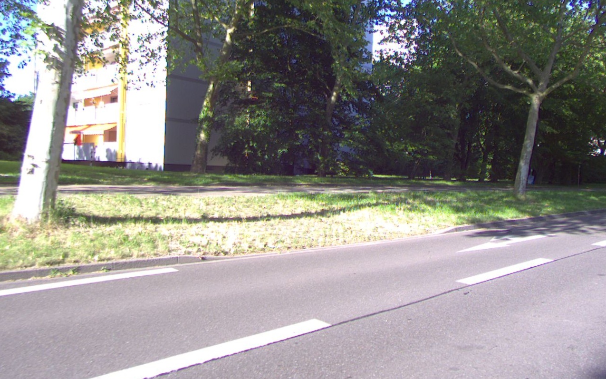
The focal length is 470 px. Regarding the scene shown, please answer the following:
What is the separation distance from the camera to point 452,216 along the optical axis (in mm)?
13383

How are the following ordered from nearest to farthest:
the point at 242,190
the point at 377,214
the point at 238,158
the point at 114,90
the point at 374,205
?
1. the point at 377,214
2. the point at 374,205
3. the point at 242,190
4. the point at 238,158
5. the point at 114,90

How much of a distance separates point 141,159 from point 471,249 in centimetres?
2714

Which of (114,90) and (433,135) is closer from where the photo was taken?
(433,135)

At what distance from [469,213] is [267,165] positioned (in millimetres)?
12427

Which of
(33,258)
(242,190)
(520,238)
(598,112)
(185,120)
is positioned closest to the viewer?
(33,258)

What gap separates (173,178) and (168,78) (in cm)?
902

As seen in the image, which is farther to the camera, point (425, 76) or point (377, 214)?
point (425, 76)

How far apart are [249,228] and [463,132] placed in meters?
30.0

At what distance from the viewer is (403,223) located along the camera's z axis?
40.2 ft

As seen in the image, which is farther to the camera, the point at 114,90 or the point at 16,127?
the point at 16,127

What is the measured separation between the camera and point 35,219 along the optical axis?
25.3ft

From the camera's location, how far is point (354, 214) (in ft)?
42.4

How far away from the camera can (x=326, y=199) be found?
46.7ft

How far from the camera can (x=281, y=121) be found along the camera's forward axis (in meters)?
24.6

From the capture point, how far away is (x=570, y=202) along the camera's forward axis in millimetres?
20488

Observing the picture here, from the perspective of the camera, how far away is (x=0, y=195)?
9.77 meters

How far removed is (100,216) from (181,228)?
1.53m

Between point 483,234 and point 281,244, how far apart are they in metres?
5.48

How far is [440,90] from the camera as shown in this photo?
29389 millimetres

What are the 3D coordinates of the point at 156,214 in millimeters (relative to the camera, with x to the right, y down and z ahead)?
(-3101, 495, 9820)

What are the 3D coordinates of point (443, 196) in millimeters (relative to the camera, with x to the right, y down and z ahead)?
(5234, 237, 17958)

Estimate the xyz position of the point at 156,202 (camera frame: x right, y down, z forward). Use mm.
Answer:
(-3535, 293, 11216)
